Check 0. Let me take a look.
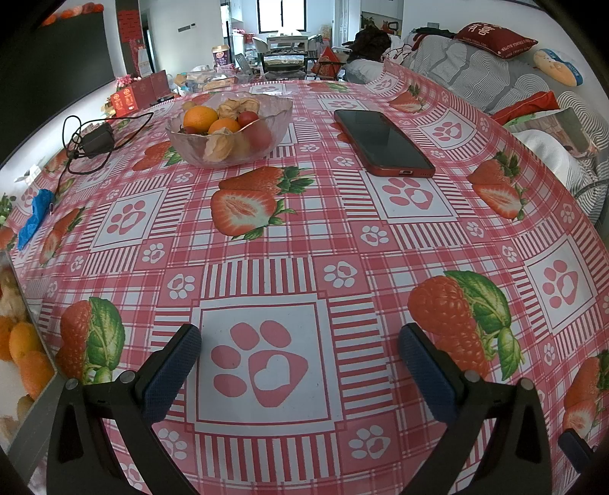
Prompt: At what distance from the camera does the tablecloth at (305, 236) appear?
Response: about 15.0 cm

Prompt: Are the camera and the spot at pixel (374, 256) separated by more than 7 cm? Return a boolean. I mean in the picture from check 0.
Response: true

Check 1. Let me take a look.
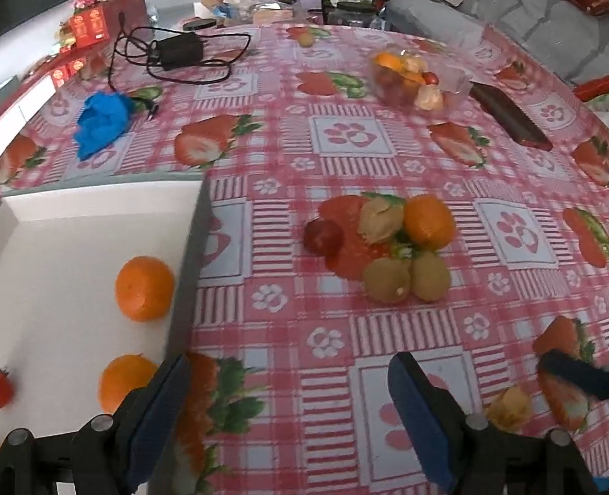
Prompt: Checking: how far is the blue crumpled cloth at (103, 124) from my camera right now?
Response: about 28.6 cm

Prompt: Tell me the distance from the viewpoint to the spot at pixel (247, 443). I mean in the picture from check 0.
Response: about 8.0 cm

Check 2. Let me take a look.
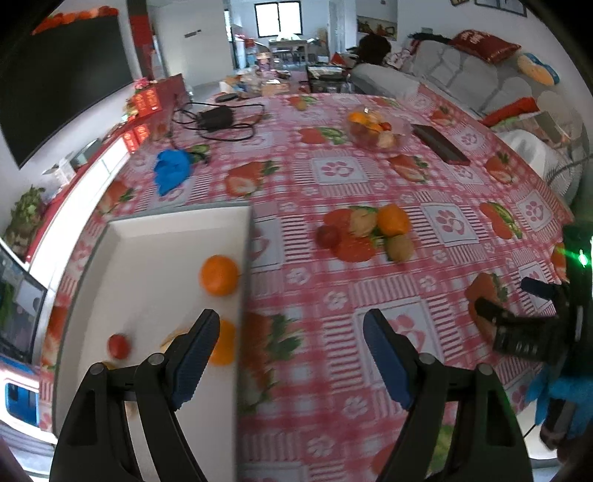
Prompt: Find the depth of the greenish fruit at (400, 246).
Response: about 19.8 cm

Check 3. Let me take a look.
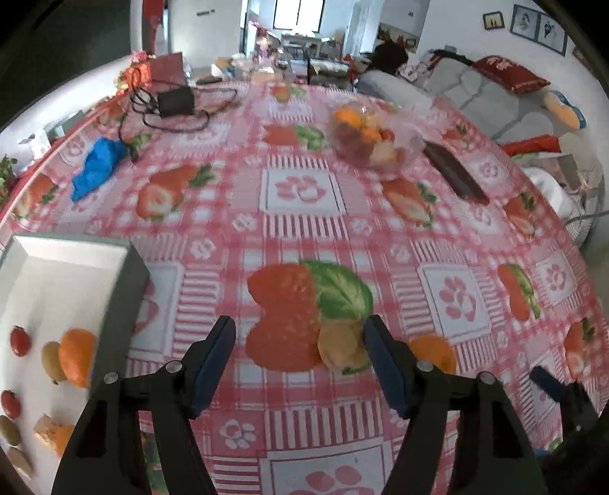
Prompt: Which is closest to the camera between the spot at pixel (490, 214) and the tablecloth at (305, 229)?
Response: the tablecloth at (305, 229)

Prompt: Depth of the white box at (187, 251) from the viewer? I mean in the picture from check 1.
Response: about 16.0 cm

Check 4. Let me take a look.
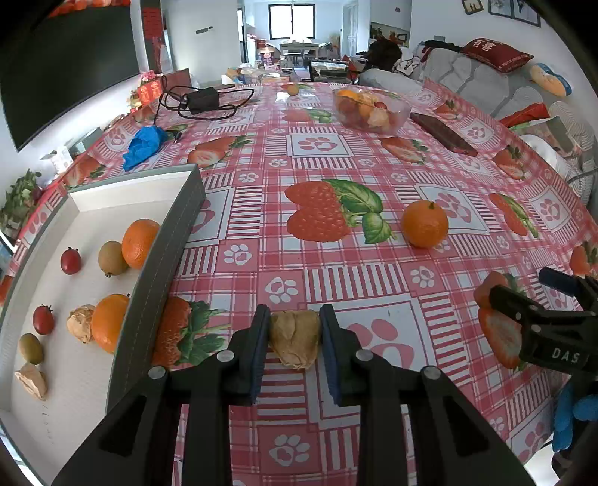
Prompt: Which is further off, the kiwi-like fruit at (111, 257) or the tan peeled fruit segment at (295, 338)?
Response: the kiwi-like fruit

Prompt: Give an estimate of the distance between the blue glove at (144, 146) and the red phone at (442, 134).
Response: about 50.3 cm

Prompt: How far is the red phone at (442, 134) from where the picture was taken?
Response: about 30.3 cm

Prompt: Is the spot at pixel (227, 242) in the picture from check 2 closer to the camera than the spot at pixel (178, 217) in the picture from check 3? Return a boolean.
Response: false

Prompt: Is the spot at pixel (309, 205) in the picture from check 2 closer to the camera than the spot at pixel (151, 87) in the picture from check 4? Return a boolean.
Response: true

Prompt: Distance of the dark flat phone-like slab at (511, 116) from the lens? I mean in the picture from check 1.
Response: about 35.2 cm

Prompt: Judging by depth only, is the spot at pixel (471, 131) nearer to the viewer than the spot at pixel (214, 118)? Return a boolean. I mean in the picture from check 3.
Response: false

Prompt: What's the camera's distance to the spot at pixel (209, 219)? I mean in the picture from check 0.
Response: about 16.1 cm

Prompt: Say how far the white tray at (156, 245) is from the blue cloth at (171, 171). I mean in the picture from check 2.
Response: about 15.4 cm

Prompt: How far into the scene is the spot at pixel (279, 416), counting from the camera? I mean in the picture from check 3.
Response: about 10.6 cm

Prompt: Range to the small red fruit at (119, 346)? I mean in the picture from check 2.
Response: about 15.0 cm

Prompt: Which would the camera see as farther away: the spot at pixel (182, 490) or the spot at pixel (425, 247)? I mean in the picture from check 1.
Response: the spot at pixel (425, 247)

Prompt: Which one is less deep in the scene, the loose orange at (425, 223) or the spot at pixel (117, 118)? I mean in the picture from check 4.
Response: the loose orange at (425, 223)

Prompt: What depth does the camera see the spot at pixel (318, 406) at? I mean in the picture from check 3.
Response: about 11.1 cm

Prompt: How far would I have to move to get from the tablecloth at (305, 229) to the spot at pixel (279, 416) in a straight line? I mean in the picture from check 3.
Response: about 13.6 cm

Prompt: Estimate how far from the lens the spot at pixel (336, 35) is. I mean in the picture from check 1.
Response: about 50.5 cm

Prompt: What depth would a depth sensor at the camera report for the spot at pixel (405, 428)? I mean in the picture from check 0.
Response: about 8.2 cm

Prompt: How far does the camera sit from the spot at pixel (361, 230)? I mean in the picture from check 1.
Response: about 20.4 cm

